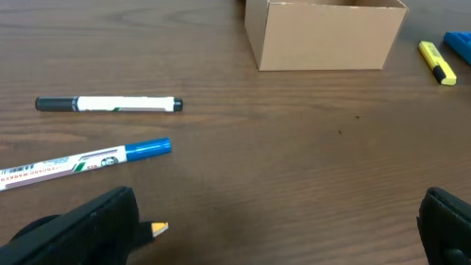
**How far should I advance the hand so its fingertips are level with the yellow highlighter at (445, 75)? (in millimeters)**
346 mm

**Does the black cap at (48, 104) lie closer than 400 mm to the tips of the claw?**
Yep

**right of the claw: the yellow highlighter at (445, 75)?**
Yep

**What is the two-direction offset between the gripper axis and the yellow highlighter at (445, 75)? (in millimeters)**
Right 249 mm, then down 100 mm

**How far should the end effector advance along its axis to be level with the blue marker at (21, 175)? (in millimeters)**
115 mm

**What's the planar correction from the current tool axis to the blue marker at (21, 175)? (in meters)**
Left 0.200 m, then down 0.090 m

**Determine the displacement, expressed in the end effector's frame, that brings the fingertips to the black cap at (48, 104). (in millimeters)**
Left 226 mm, then down 69 mm, then forward 196 mm

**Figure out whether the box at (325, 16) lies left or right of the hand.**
Right

